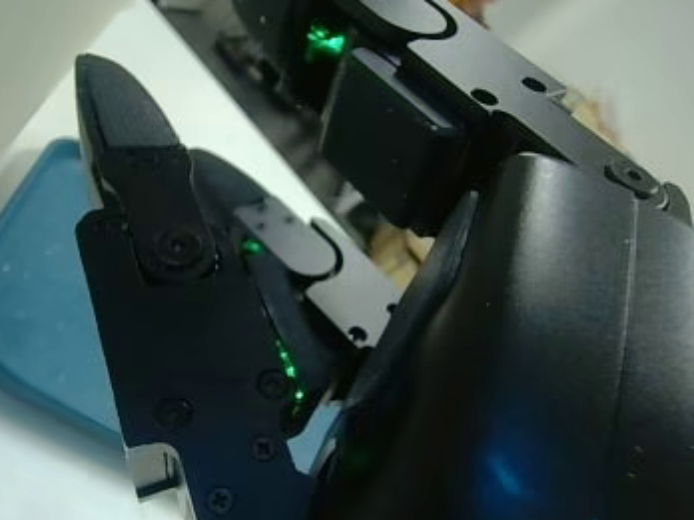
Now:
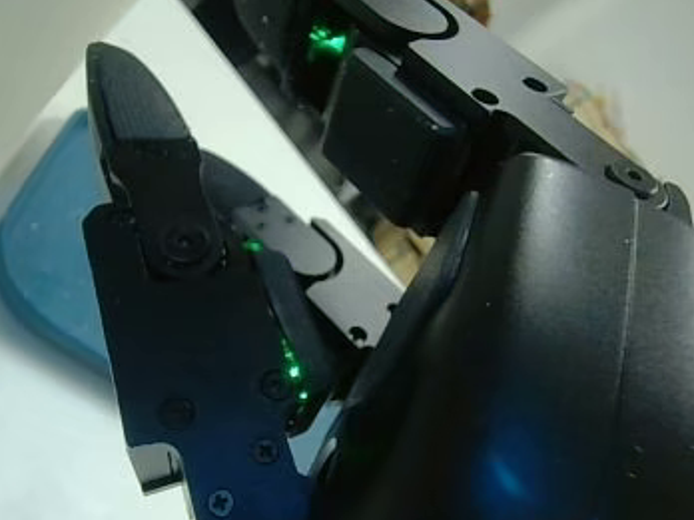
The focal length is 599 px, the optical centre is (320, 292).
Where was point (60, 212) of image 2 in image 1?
[36, 249]
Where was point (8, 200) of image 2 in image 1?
out of view
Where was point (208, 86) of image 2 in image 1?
[198, 105]
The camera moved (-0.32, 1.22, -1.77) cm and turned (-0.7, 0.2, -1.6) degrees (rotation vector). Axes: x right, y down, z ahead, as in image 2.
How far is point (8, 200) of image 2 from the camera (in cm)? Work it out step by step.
Same point in image 1: out of view, so can't triangulate
Depth by eye ≈ 24.5 cm
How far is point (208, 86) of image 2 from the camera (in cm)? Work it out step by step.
Same point in image 1: (198, 105)
Lens distortion: small
Corrected for the turn = (198, 105) rotated by (0.7, -0.2, 1.6) degrees = (201, 93)
Parallax in x = 201 - 208 = -7 px, too small to triangulate
Depth by eye ≈ 54.5 cm
